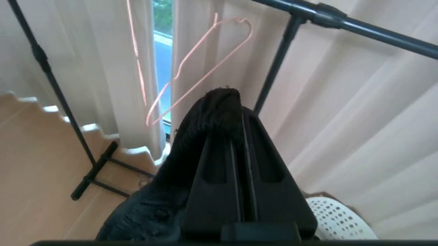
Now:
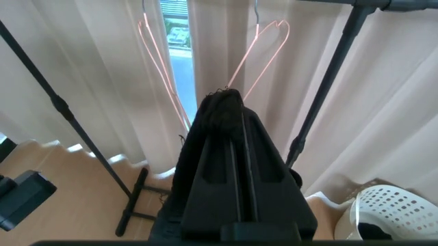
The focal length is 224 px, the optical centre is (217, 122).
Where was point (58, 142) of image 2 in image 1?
[35, 99]
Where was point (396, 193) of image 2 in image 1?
[337, 208]
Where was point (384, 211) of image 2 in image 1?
[325, 223]
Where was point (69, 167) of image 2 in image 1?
[40, 126]
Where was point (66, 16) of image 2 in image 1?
out of view
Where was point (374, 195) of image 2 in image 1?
[318, 206]
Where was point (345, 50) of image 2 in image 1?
[283, 52]
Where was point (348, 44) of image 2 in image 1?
[286, 47]
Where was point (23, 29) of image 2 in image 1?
out of view
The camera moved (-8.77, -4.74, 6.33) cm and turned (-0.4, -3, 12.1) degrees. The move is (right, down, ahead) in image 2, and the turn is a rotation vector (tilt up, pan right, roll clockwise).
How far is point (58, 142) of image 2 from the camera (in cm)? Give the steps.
In image 1: (35, 99)
Lens distortion: small
Corrected for the turn = (35, 99) rotated by (0.4, 3, -12.1) degrees = (53, 134)
Parallax in y = 134 - 142 = -8 px, too small to triangulate
Depth ≈ 153.0 cm
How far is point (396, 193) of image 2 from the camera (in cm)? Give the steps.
In image 1: (337, 208)
Lens distortion: small
Corrected for the turn = (337, 208) rotated by (0.4, 3, -12.1) degrees = (368, 180)
Parallax in x = 368 - 396 = -28 px
Pixels from centre = 368 - 217 = 151 px
Depth = (focal length * move right - pixels from centre * move ahead) / parallax = (224 * (-8.77) - 151 * 6.33) / (-28) = (-1964.48 - 955.83) / (-28) = -2920.31 / (-28) = 104.3 cm
